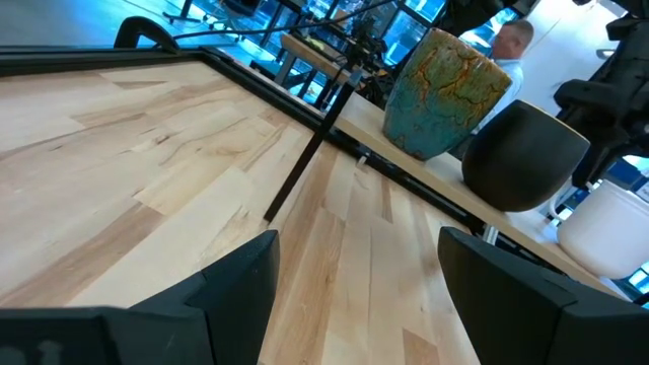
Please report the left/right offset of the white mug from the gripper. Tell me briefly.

From here, 11.8 inches to the right.

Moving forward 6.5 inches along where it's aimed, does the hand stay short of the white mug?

Yes

